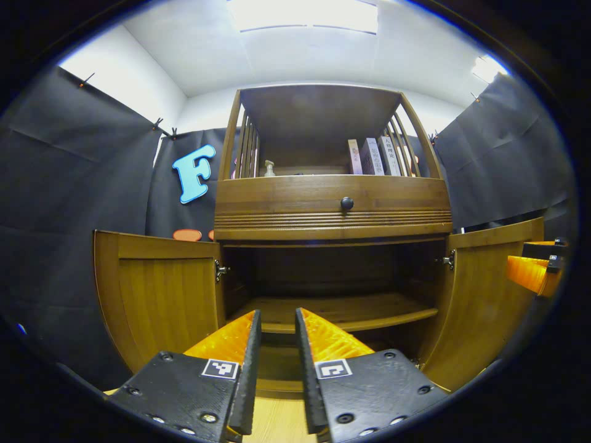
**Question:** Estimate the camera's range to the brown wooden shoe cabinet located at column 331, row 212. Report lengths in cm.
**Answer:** About 36.8cm

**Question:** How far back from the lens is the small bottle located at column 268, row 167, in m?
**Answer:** About 0.711m

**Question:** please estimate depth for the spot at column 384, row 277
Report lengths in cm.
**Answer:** About 66.0cm

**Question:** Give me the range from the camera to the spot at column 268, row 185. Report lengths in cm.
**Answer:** About 38.4cm

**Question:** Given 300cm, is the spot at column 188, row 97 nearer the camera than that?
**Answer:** Yes

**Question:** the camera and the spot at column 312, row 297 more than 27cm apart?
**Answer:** Yes

